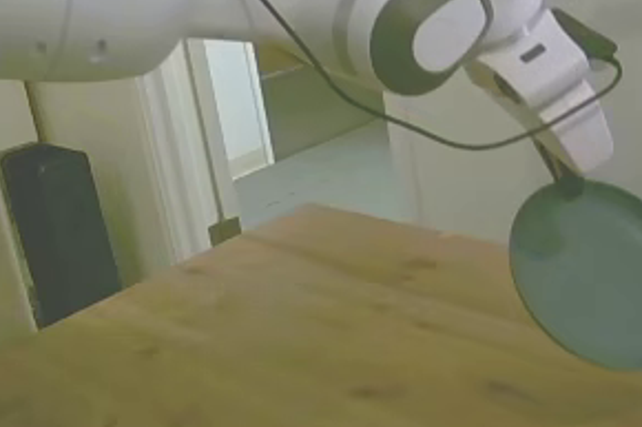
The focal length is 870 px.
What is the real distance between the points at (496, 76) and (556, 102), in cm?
5.2
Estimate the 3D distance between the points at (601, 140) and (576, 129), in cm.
2.6
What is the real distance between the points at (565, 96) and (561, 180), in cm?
15.5
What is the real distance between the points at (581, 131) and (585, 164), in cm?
3.1
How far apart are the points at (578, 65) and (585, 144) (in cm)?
6.6
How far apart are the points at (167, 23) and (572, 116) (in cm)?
32.5
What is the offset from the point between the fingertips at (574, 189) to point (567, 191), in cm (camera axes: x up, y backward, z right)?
-0.1, 1.4, -0.9
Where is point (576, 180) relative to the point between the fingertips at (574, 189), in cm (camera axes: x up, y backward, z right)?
1.0, 1.7, -0.1
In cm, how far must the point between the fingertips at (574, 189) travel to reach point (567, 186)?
2.1
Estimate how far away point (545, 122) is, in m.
0.687
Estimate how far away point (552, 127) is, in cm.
68.7
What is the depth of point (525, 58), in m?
0.694
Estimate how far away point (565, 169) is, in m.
0.817
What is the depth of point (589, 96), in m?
0.691
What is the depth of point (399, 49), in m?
0.618
